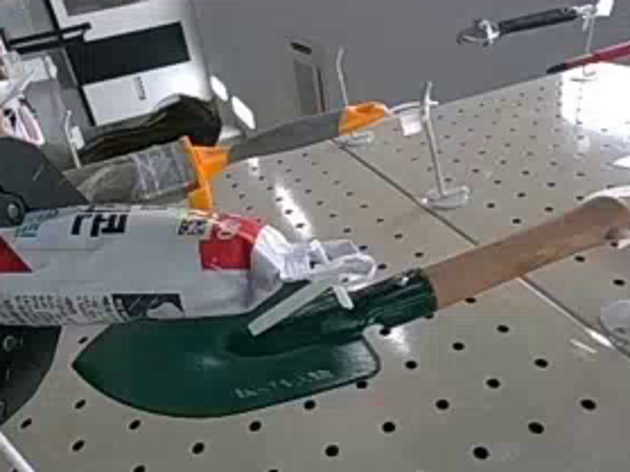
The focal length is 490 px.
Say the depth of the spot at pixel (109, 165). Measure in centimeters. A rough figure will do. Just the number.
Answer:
30
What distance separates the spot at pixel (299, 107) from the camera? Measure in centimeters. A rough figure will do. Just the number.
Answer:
469
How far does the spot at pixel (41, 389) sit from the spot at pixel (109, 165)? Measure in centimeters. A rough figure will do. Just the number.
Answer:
14
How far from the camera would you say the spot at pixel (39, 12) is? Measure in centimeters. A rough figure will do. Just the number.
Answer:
548
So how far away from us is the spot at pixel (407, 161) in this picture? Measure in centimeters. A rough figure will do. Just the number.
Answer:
49
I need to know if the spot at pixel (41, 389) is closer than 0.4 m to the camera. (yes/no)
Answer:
yes
